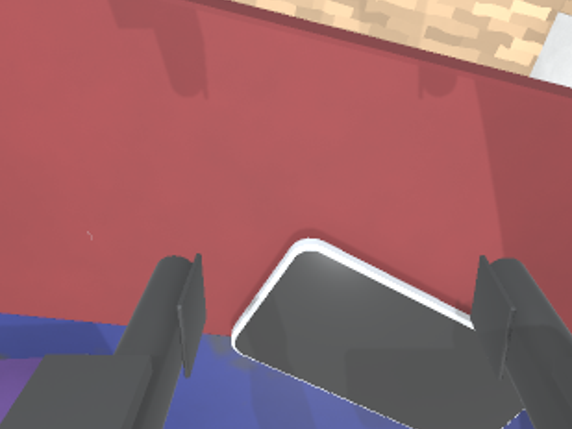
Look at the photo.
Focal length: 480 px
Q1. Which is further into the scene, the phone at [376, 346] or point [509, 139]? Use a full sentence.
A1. Of the phone at [376, 346] and point [509, 139], the more remote from the camera is the phone at [376, 346].

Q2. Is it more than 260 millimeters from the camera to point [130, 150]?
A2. No

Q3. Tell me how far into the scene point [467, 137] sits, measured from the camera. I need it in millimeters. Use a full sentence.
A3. Point [467, 137] sits 198 millimeters from the camera.

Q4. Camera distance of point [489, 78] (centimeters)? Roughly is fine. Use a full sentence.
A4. Point [489, 78] has a depth from the camera of 19 centimeters.

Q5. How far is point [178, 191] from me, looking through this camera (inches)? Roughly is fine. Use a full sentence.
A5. Point [178, 191] lies at roughly 9 inches from the camera.

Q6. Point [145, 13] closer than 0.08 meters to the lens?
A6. No

